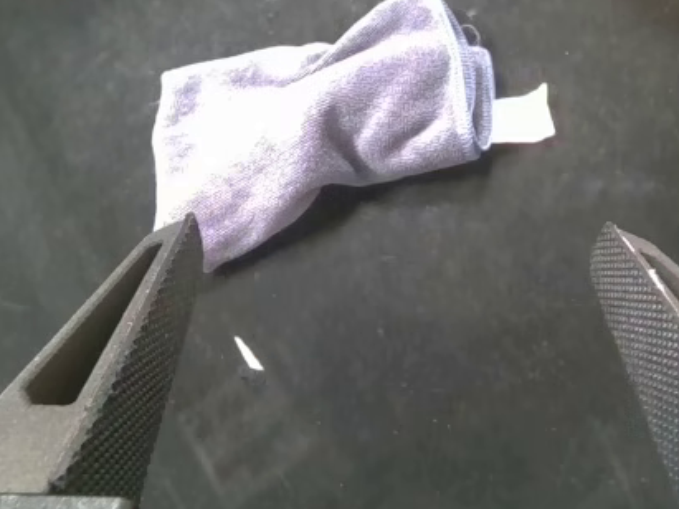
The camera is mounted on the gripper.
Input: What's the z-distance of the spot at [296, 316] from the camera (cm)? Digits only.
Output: 24.9
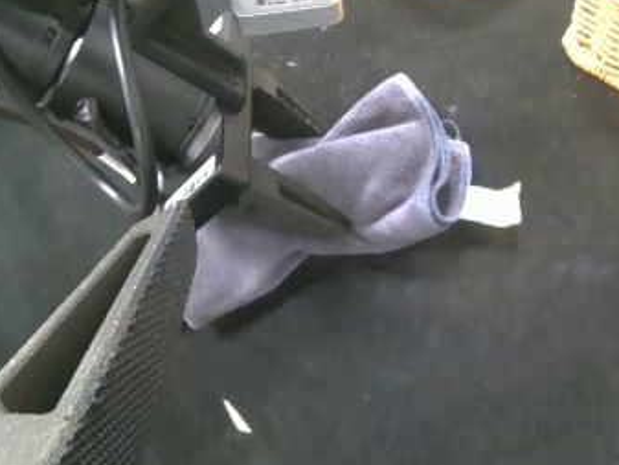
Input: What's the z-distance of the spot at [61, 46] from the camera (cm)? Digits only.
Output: 23.6
